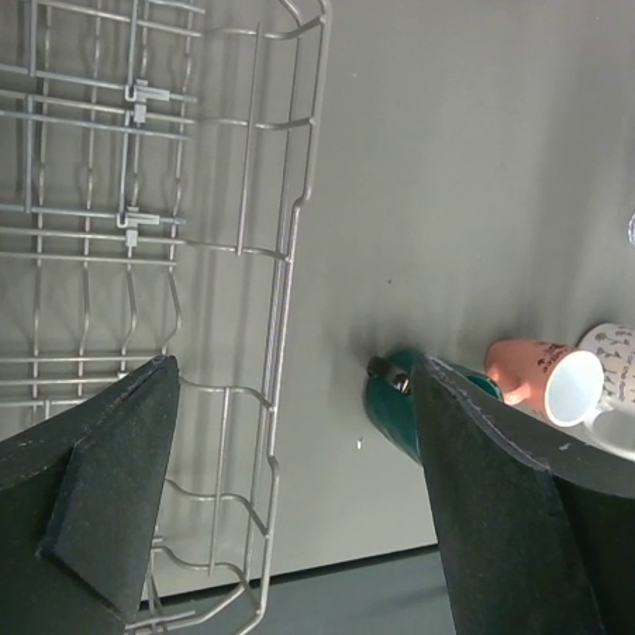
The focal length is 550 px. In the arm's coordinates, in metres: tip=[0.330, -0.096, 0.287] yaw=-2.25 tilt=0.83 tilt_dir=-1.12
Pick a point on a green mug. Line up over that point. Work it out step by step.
Green mug: pixel (387, 401)
Going straight down, the gripper lands at: (137, 276)
Error right in the picture ≈ 0.192 m
Error up in the picture ≈ -0.110 m
Picture right, in the arm's axes = (cos(yaw), sin(yaw)) = (cos(-2.25), sin(-2.25)) = (-0.628, -0.778)
Picture up, in the arm's axes = (-sin(yaw), cos(yaw)) = (0.778, -0.628)
Move = error right × picture right + error up × picture up = 0.192 × (-0.628, -0.778) + (-0.110) × (0.778, -0.628) = (-0.206, -0.080) m
New position = tip + move = (0.330, -0.096) + (-0.206, -0.080) = (0.124, -0.176) m
Length of the move = √((-0.206)² + (-0.080)²) = 0.221 m
Lined up already (within 0.02 m)? 0.221 ≥ 0.02, so no
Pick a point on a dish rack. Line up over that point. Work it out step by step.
Dish rack: pixel (75, 145)
Going straight down, the gripper lands at: (137, 276)
Error right in the picture ≈ -0.037 m
Error up in the picture ≈ 0.089 m
Picture right, in the arm's axes = (cos(yaw), sin(yaw)) = (cos(-2.25), sin(-2.25)) = (-0.628, -0.778)
Picture up, in the arm's axes = (-sin(yaw), cos(yaw)) = (0.778, -0.628)
Move = error right × picture right + error up × picture up = -0.037 × (-0.628, -0.778) + 0.089 × (0.778, -0.628) = (0.092, -0.027) m
New position = tip + move = (0.330, -0.096) + (0.092, -0.027) = (0.422, -0.123) m
Length of the move = √(0.092² + (-0.027)²) = 0.096 m
Lined up already (within 0.02 m)? 0.096 ≥ 0.02, so no
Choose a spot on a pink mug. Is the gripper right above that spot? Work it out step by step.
Pink mug: pixel (556, 380)
Going straight down, the gripper lands at: (137, 276)
Error right in the picture ≈ 0.332 m
Error up in the picture ≈ -0.098 m
Picture right, in the arm's axes = (cos(yaw), sin(yaw)) = (cos(-2.25), sin(-2.25)) = (-0.628, -0.778)
Picture up, in the arm's axes = (-sin(yaw), cos(yaw)) = (0.778, -0.628)
Move = error right × picture right + error up × picture up = 0.332 × (-0.628, -0.778) + (-0.098) × (0.778, -0.628) = (-0.285, -0.197) m
New position = tip + move = (0.330, -0.096) + (-0.285, -0.197) = (0.045, -0.293) m
Length of the move = √((-0.285)² + (-0.197)²) = 0.346 m
Lined up (within 0.02 m)? 0.346 ≥ 0.02, so no
